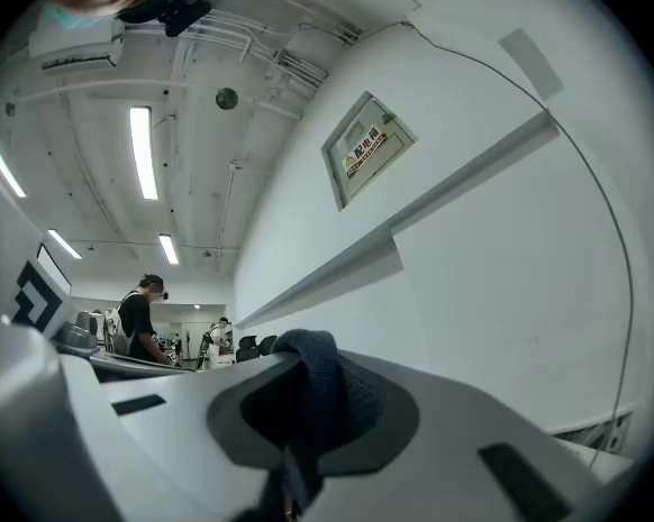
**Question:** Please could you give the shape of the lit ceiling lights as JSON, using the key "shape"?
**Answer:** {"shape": "long rectangle"}

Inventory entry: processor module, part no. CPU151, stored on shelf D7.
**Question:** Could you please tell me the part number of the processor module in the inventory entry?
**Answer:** The part number of the processor module is CPU151.

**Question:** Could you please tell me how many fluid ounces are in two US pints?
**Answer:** 32 US fluid ounces

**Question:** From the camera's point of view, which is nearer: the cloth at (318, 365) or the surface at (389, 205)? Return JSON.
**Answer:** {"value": "cloth at (318, 365)"}

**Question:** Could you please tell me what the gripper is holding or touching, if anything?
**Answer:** The gripper appears to be holding a dark grey-blue, soft-looking piece of fabric.

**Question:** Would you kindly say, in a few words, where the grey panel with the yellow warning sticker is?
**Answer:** Set into the white wall

